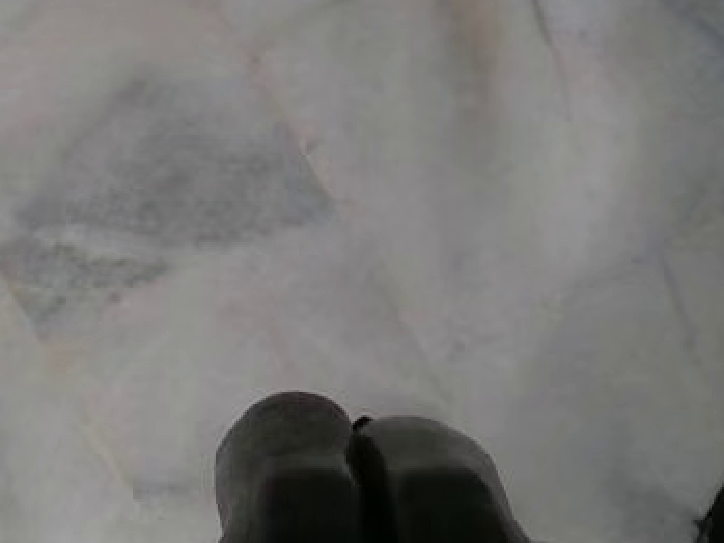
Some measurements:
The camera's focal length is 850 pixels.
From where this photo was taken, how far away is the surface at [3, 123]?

651 millimeters

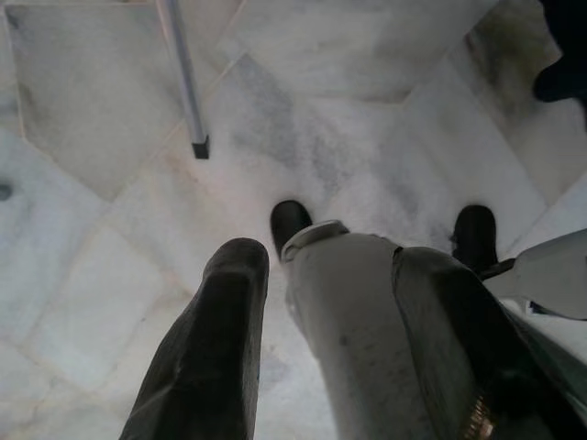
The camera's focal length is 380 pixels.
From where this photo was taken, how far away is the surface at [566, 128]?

646 millimeters

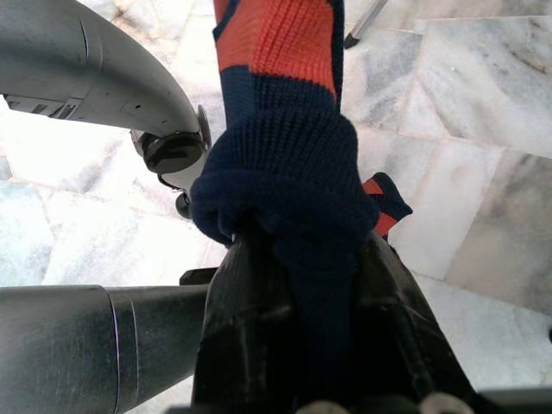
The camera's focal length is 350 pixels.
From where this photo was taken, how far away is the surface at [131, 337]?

227 millimeters

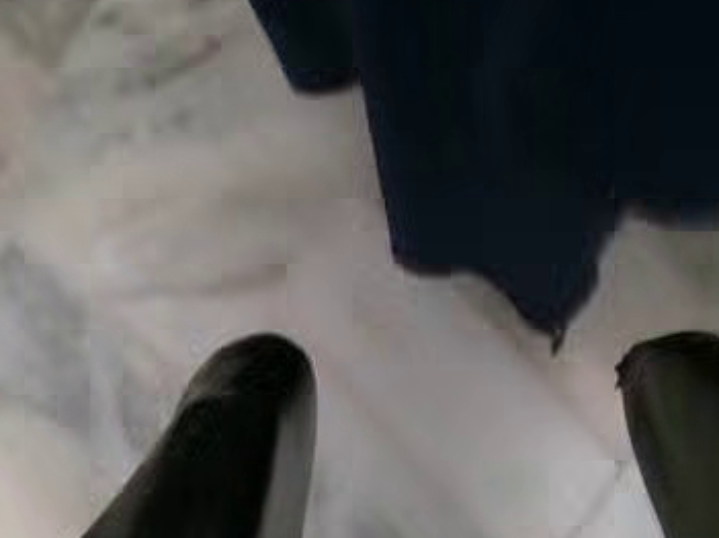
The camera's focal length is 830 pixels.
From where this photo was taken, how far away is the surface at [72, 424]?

738 millimeters

